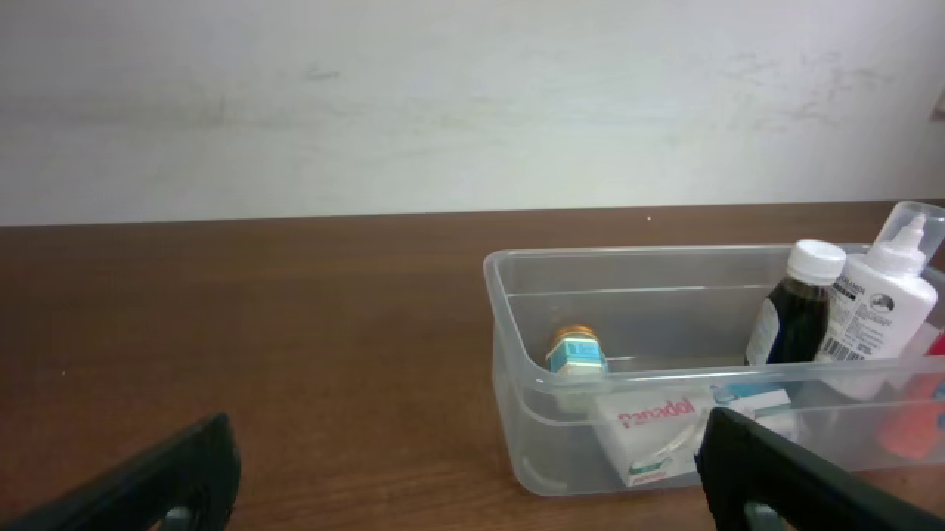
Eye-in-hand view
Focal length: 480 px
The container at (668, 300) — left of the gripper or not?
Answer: nope
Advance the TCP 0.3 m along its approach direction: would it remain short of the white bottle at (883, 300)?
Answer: nope
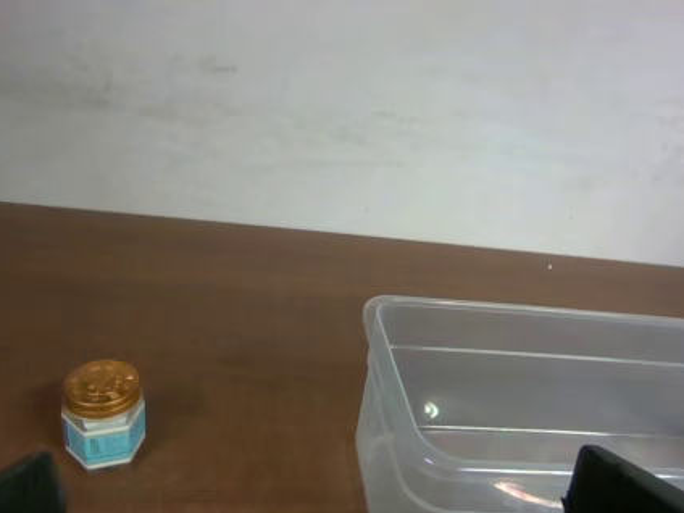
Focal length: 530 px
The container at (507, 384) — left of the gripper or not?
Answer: nope
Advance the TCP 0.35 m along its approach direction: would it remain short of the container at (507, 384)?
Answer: nope
